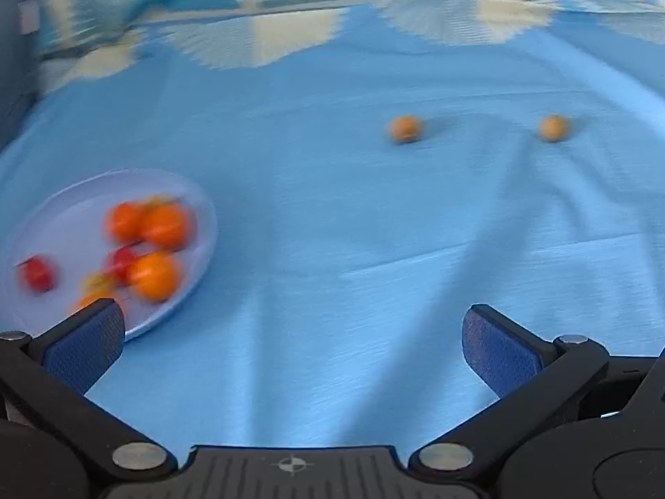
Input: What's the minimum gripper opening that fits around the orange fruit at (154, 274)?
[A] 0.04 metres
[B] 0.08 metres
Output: A
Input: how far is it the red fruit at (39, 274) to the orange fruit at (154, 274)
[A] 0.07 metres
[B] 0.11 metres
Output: B
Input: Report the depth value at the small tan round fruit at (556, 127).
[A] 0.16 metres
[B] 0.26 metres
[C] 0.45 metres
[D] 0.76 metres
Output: C
